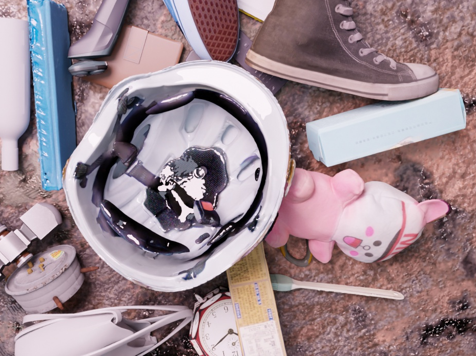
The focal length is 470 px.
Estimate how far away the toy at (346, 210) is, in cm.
60.5
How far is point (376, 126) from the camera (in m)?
0.568
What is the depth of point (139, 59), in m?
0.614
